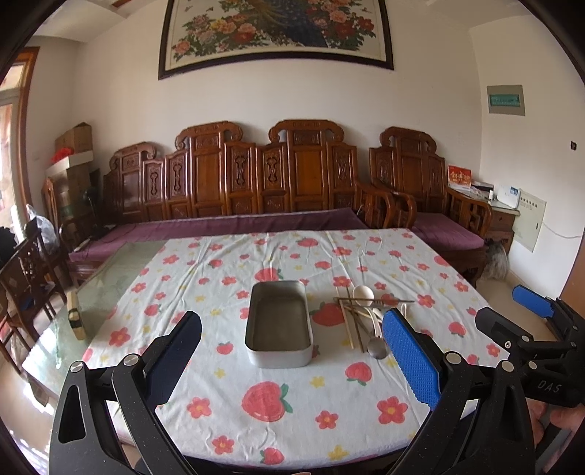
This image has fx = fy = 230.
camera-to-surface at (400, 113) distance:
136 cm
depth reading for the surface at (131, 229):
137 cm
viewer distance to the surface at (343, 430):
25 cm
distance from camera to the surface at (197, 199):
149 cm
